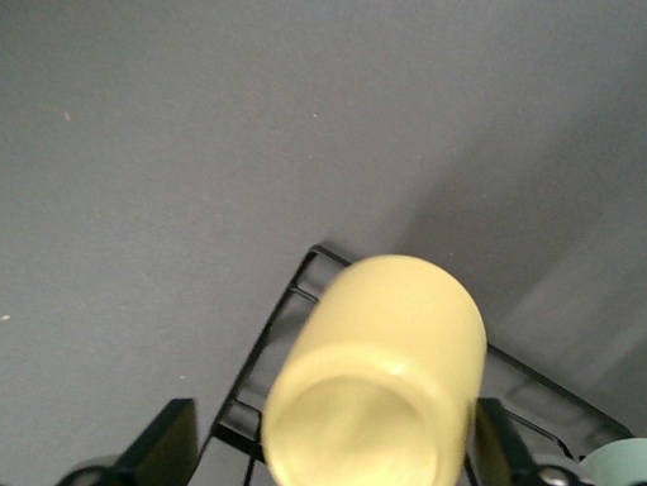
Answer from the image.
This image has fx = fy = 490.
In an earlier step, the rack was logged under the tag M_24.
Tell me: the yellow cup at pixel (374,409) or the spot at (542,170), which is nearer the camera?

The yellow cup at pixel (374,409).

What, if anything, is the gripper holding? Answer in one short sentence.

It doesn't appear to be holding anything, though its open fingers are on either side of the yellow cup.

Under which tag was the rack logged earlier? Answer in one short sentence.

The rack was logged under the tag M_24.

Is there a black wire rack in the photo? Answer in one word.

Yes

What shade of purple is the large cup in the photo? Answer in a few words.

It's yellow, not purple.

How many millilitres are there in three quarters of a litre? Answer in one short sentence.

There are 750 millilitres in three quarters of a litre.

